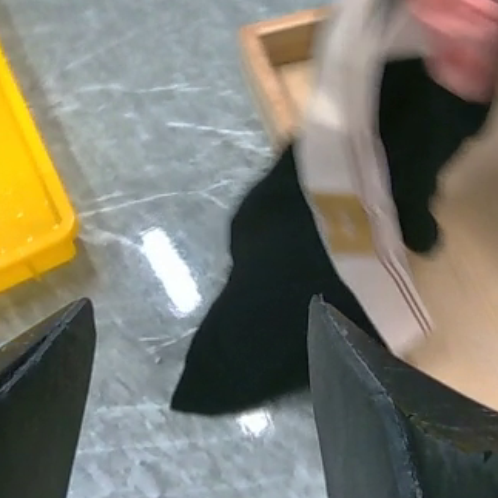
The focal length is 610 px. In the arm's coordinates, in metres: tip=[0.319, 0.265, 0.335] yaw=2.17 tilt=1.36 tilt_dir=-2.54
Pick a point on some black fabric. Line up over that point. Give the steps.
Black fabric: pixel (247, 352)
Going straight down, the gripper lands at: (237, 474)
Gap right in the image ~ 0.009 m
Gap up in the image ~ 0.079 m
Image right, in the arm's axes = (cos(yaw), sin(yaw)) = (cos(2.17), sin(2.17)) = (-0.564, 0.826)
Image up, in the arm's axes = (-sin(yaw), cos(yaw)) = (-0.826, -0.564)
Move = gap right * image right + gap up * image up = 0.009 * (-0.564, 0.826) + 0.079 * (-0.826, -0.564) = (-0.070, -0.037) m
Goal = tip + move = (0.319, 0.265) + (-0.070, -0.037) = (0.249, 0.228) m
Distance to move = sqrt((-0.070)**2 + (-0.037)**2) = 0.079 m
Lined up before the move (within 0.02 m)? 0.079 >= 0.02, so no
